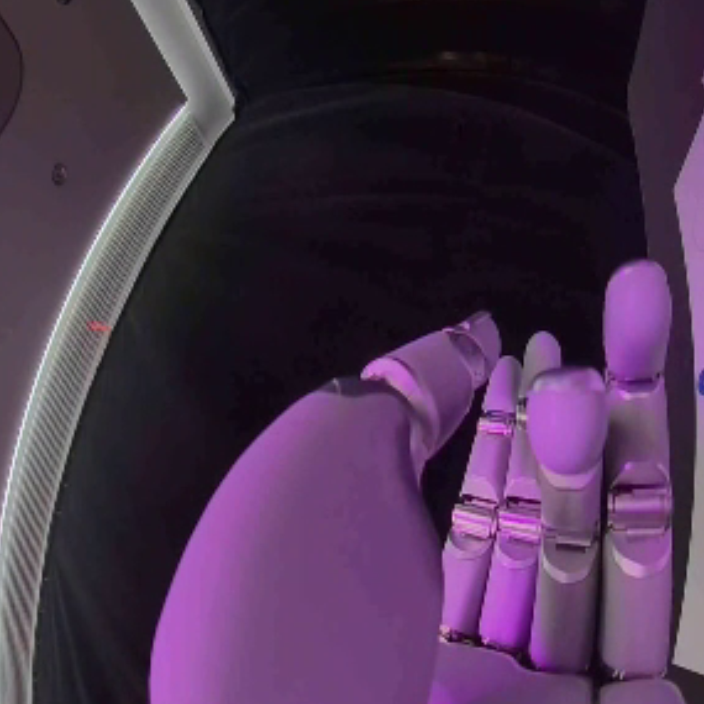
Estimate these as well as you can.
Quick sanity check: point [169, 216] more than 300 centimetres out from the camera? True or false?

False.

